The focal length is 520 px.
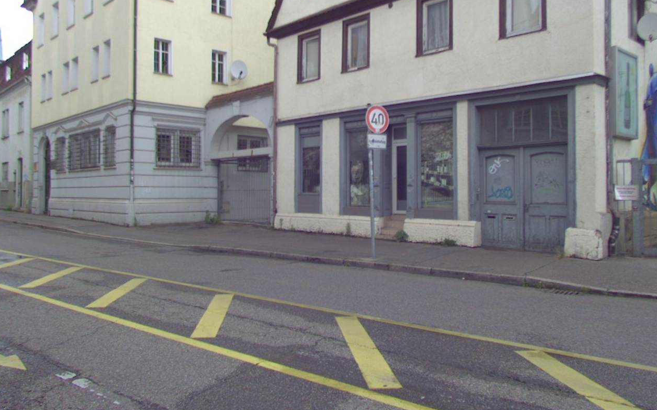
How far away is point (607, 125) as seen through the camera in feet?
36.3

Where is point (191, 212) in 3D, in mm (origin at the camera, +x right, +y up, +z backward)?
(-5453, -278, -20281)

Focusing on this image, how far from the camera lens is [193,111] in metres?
20.3

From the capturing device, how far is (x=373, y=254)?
11721mm

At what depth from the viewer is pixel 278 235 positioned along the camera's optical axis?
1619 cm

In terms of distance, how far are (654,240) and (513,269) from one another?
17.9ft

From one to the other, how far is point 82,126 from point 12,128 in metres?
11.7

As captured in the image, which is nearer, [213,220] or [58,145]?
[213,220]

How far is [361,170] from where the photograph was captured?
15.3 metres

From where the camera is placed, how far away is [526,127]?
14.7 m

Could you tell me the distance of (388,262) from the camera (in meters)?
10.4

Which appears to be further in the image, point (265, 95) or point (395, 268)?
point (265, 95)

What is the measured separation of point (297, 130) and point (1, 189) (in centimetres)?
2481

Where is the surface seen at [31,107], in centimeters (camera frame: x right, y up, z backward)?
(-1574, 501, -2649)

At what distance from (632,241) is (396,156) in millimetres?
6020

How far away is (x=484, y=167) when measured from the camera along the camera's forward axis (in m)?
12.6

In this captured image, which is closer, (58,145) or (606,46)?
(606,46)

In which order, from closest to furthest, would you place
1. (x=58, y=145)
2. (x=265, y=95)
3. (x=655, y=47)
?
(x=655, y=47) < (x=265, y=95) < (x=58, y=145)

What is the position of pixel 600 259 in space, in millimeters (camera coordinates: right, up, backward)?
(5320, -1021, -10550)

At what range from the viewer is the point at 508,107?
12258mm

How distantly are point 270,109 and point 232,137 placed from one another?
4377 millimetres

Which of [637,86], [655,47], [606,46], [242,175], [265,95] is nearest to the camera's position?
[606,46]

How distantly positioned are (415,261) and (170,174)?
12.2 metres
